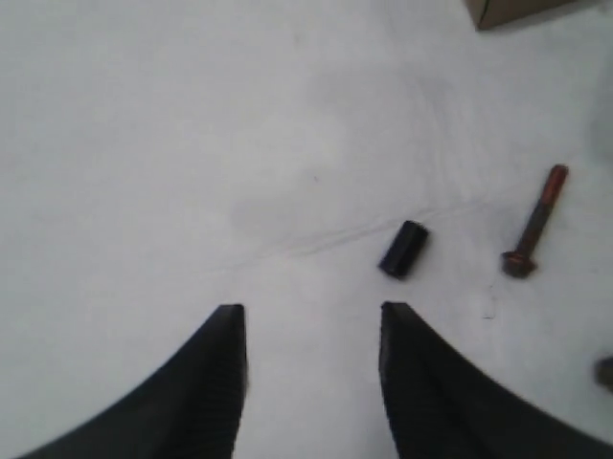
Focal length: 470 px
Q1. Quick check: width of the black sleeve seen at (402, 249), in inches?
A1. 0.7 in

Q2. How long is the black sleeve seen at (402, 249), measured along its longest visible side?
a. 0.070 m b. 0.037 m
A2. b

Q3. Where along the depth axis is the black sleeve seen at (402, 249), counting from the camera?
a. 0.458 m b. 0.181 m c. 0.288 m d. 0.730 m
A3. c

